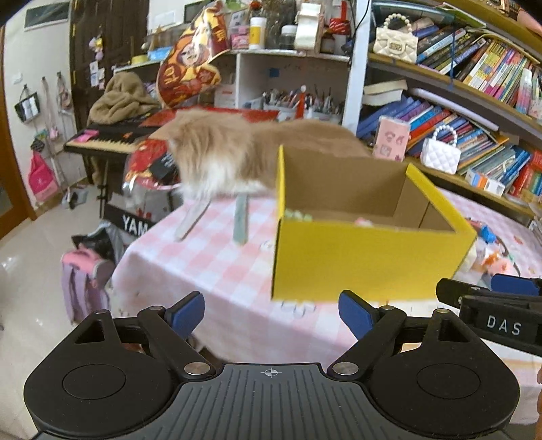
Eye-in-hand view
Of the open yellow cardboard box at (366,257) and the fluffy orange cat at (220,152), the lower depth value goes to the open yellow cardboard box.
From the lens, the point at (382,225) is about 17 inches away.
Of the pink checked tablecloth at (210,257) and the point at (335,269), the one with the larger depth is the pink checked tablecloth at (210,257).
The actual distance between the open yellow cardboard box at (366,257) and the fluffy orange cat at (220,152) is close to 12 inches.
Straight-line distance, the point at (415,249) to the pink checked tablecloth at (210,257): 10 inches.
